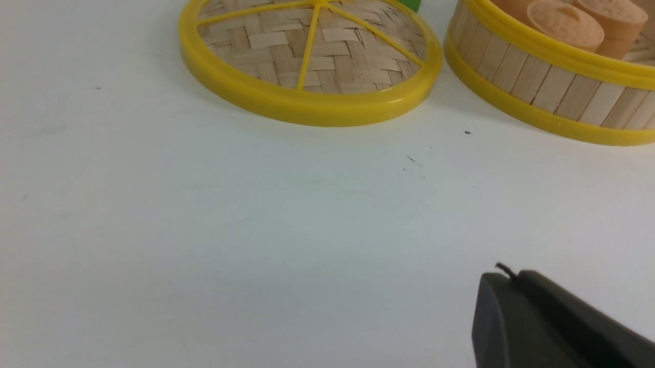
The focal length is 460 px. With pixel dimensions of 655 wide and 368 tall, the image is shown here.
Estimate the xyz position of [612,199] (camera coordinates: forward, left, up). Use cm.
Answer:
(31.9, -19.4, -0.6)

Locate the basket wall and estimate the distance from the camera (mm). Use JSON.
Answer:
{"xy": [543, 87], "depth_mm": 350}

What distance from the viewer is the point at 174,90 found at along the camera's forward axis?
0.332 meters

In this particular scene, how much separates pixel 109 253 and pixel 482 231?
20.8 centimetres

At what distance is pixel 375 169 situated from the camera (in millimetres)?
305

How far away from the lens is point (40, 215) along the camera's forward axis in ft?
0.795

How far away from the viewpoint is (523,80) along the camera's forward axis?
35.7cm

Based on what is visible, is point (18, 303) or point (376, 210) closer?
point (18, 303)

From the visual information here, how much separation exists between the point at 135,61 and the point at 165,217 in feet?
0.521

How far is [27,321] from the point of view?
0.203 m

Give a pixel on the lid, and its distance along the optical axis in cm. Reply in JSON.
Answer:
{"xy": [307, 56], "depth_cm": 33.8}

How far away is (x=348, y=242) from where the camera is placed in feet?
0.851

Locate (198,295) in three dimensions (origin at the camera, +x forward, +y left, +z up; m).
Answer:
(0.224, 0.064, -0.051)

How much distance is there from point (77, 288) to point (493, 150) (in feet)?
0.908

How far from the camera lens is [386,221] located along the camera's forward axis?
0.275 meters

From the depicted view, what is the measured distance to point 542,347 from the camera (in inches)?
3.36

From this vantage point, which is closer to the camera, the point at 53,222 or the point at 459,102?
the point at 53,222

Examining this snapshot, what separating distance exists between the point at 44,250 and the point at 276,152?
0.460 feet

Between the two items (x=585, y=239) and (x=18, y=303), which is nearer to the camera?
(x=18, y=303)
